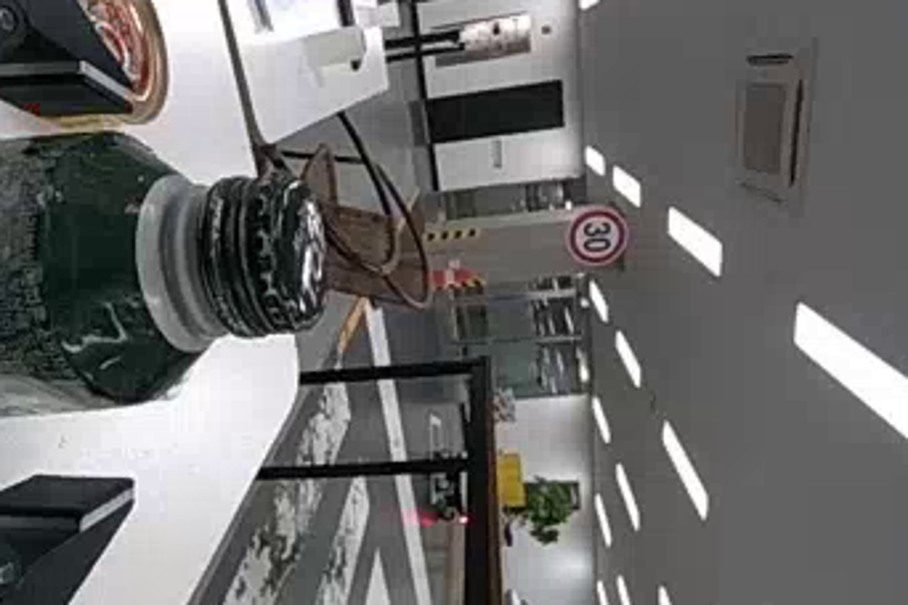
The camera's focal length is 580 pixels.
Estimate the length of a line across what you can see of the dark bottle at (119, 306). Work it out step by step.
Physical span ≈ 6.0 cm
Edge pixels: (111, 133), (124, 400)
Apparent span = √((124 - 111)² + (400 - 133)²) = 267 px
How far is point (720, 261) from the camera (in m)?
4.31
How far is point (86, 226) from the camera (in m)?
0.11
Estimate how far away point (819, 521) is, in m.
3.25
